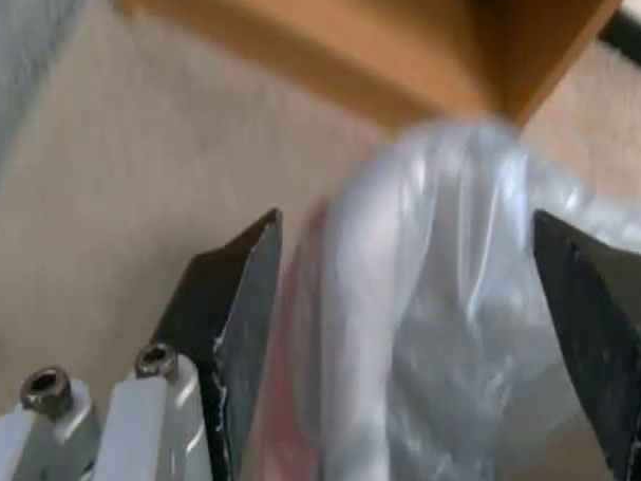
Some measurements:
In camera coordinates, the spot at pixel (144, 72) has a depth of 19.7 in.
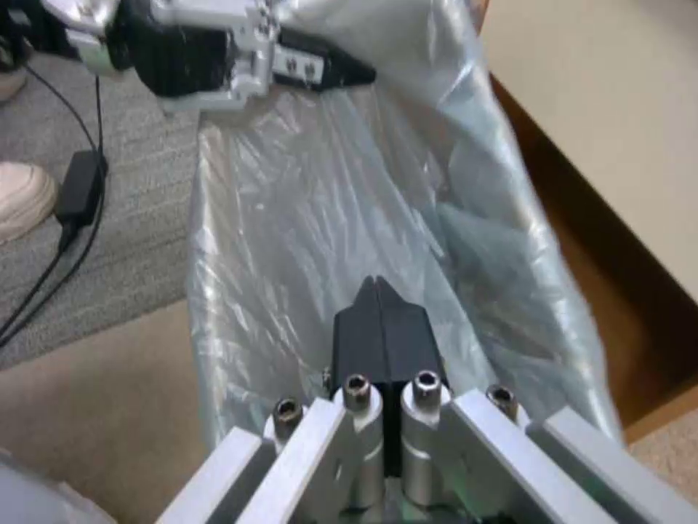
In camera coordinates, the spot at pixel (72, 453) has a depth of 18.8 in.
